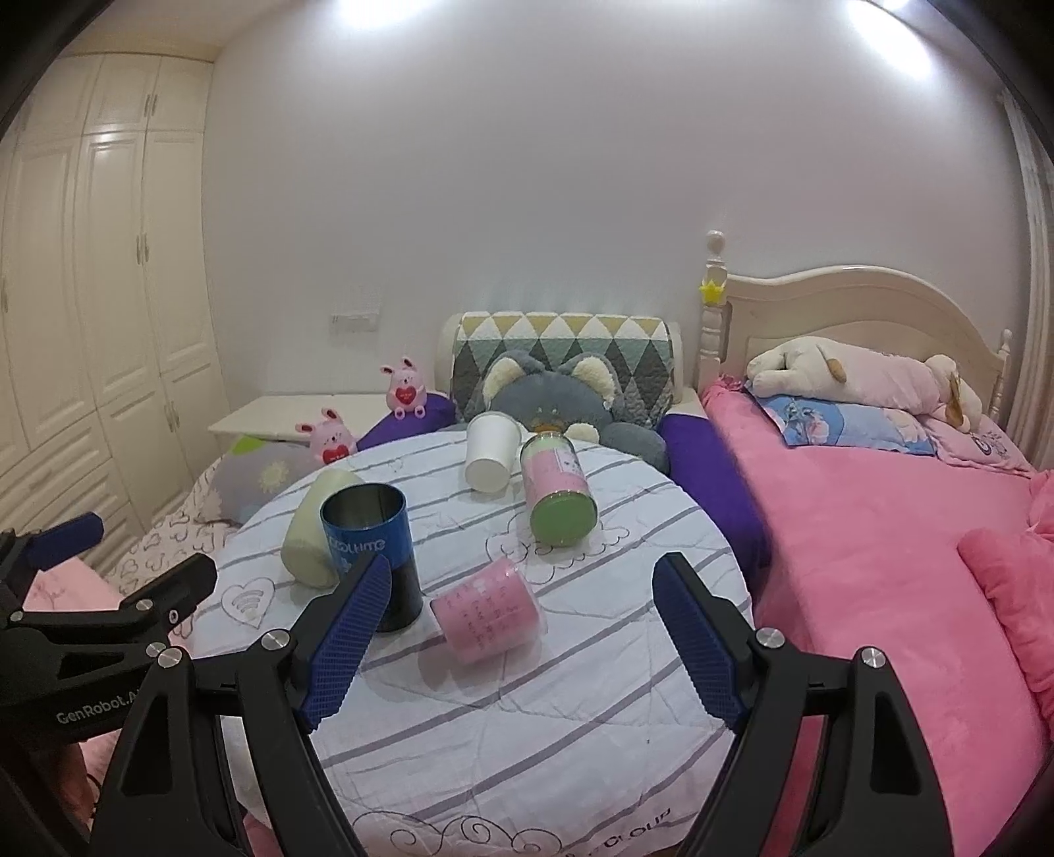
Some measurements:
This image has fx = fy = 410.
### At which pixel can you see the round striped table, and how far away, in inches?
(527, 693), 9.6 in

### Check whether the width of the pink-and-green canister is under 4 in.
Yes

### Locate the white paper cup and estimate the distance from the camera (inches).
(489, 452), 18.4 in

### is there a plush toy here
Yes

